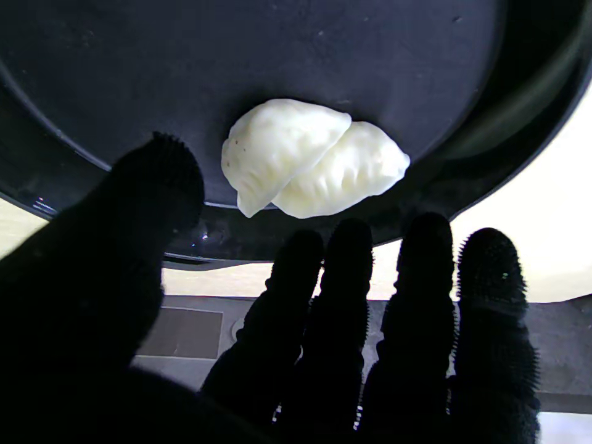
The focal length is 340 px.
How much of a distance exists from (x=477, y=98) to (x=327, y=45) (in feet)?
0.23

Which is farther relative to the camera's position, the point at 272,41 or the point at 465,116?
the point at 465,116

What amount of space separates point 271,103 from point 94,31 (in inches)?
2.57

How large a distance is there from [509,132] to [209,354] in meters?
0.37

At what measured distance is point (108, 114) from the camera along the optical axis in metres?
0.14

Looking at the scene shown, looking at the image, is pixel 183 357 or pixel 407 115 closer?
pixel 407 115

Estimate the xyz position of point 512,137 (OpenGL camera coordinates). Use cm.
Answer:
(8.6, 3.4, -13.8)

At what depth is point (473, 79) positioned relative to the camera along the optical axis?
0.443 ft

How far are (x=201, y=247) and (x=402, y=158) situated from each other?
0.12 meters

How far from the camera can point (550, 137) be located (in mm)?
120

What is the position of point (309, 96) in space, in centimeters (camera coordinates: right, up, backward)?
(0.5, 5.1, -13.8)

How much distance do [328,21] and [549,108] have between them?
0.08m

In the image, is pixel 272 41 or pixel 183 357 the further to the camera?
pixel 183 357

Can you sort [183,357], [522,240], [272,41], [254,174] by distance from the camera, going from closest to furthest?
[272,41]
[254,174]
[522,240]
[183,357]

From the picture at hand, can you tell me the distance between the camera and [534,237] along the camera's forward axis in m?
0.29

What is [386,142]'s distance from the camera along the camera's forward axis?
0.15m

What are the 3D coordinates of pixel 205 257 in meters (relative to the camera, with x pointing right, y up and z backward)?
(-0.055, -0.021, -0.202)

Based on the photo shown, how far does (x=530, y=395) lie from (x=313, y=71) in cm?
12.4

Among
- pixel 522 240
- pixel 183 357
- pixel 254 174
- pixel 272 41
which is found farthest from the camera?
pixel 183 357

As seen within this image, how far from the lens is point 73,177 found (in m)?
0.15

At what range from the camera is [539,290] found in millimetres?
440

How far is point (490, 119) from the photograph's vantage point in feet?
0.48

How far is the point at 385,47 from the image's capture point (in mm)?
121
